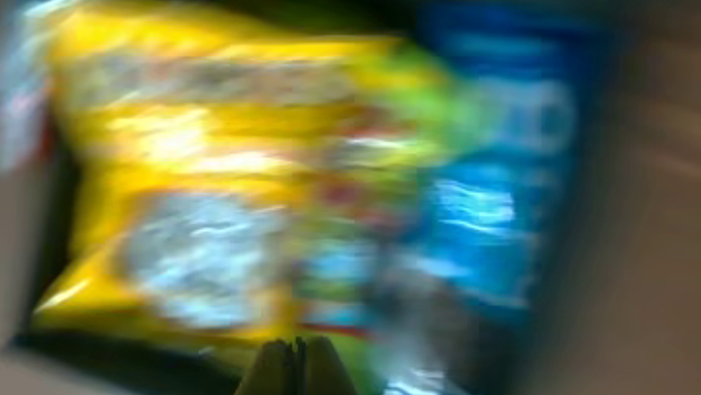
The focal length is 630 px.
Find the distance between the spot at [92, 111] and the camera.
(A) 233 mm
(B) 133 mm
(A) 233 mm
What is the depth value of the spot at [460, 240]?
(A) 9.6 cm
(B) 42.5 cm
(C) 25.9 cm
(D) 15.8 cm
(C) 25.9 cm
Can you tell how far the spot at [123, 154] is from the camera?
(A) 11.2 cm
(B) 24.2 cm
(B) 24.2 cm
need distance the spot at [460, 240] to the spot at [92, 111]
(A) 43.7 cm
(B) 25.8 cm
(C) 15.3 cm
(C) 15.3 cm
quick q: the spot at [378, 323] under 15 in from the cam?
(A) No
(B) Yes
(B) Yes
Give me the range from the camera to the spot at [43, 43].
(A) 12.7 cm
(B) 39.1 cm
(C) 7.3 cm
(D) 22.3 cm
(D) 22.3 cm
